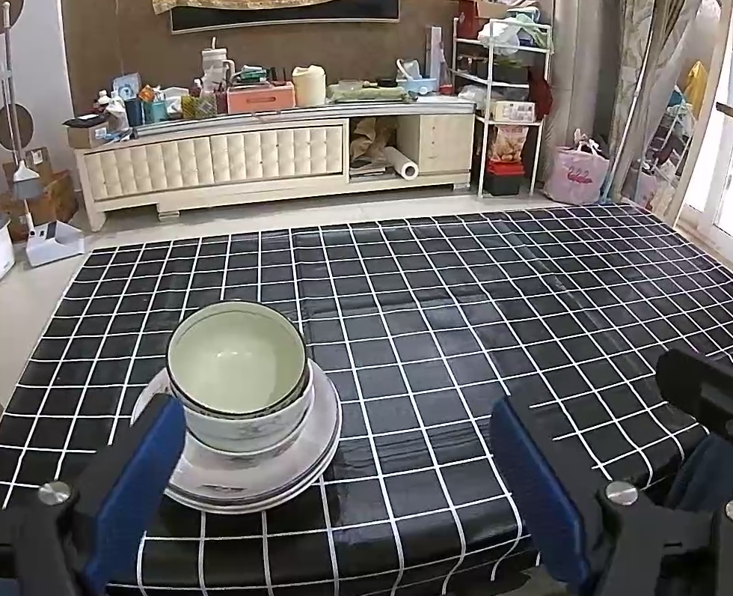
Which is nearer to us in this shot, pixel (x=562, y=528) or pixel (x=35, y=49)? Use a full sentence. Comparing how far pixel (x=562, y=528) and pixel (x=35, y=49) are from the camera, the nearer is pixel (x=562, y=528).
What's the depth of pixel (x=681, y=121) in this frame? Use a full sentence. Pixel (x=681, y=121) lies at roughly 2.18 metres from the camera.
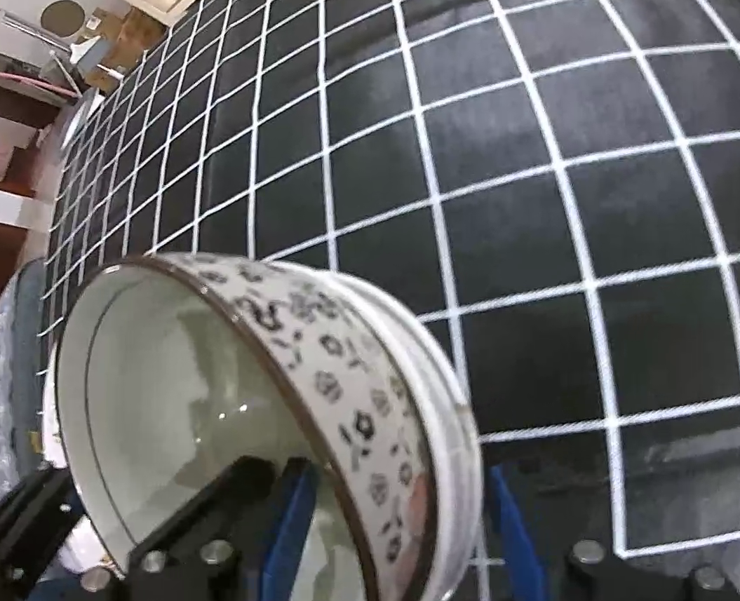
Which is nearer to us in this shot, pixel (x=169, y=541) or pixel (x=440, y=285)? Use a full sentence. Comparing how far pixel (x=169, y=541) and pixel (x=440, y=285) are from the camera, the nearer is pixel (x=169, y=541).
What's the depth of pixel (x=367, y=206) in this frame? Use a full sentence. Pixel (x=367, y=206) lies at roughly 0.18 metres from the camera.
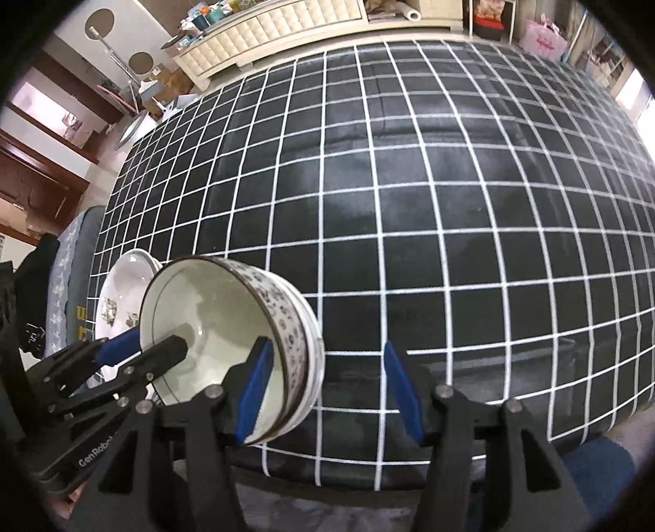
Which is nearer to us in this shot, pixel (x=464, y=260) or pixel (x=184, y=332)? Use a full sentence. Comparing how far pixel (x=464, y=260) and pixel (x=184, y=332) are from the camera, the nearer is pixel (x=184, y=332).
What's the depth of pixel (x=276, y=89) in this frame? Use a full sentence. Pixel (x=276, y=89) lies at roughly 0.29 metres from the camera.
